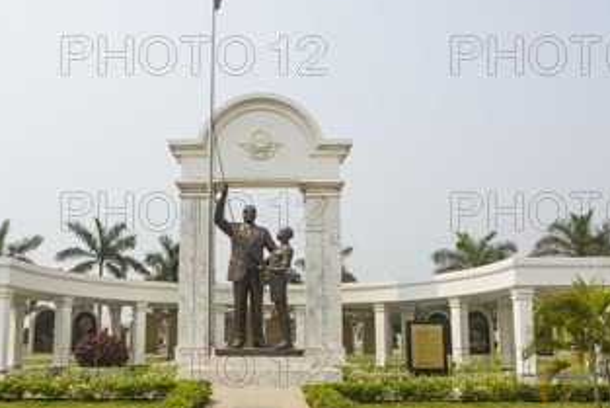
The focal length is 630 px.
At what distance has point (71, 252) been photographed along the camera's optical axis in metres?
40.8

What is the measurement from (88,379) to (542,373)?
42.9 feet

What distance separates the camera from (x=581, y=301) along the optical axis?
11.3 m

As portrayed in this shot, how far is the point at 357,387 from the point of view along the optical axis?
52.9 ft

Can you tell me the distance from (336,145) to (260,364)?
415 inches

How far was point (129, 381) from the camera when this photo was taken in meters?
16.6

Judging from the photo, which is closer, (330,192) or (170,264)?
(330,192)

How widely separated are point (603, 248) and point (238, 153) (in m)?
21.6

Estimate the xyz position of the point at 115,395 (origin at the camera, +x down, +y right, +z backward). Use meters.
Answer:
(5.23, -5.18, -16.33)

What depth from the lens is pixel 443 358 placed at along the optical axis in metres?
23.8

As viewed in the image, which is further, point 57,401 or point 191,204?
point 191,204

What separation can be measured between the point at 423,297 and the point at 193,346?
12556 mm

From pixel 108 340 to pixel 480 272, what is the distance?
54.6 ft

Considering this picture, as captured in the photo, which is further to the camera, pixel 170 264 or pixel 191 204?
pixel 170 264

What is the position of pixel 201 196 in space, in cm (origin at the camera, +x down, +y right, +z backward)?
(-28, -436, -2599)

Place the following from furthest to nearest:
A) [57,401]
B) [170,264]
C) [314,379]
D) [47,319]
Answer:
[47,319]
[170,264]
[314,379]
[57,401]

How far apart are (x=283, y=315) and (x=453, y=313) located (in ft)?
38.8

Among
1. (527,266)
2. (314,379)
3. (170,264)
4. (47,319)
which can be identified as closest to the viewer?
(314,379)

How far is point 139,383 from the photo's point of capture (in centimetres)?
1642

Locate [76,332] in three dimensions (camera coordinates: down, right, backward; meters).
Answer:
(9.21, -16.36, -42.91)

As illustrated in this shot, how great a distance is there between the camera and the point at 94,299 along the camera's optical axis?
31568 mm

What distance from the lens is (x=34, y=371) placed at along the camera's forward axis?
25931mm

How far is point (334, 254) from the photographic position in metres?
26.5
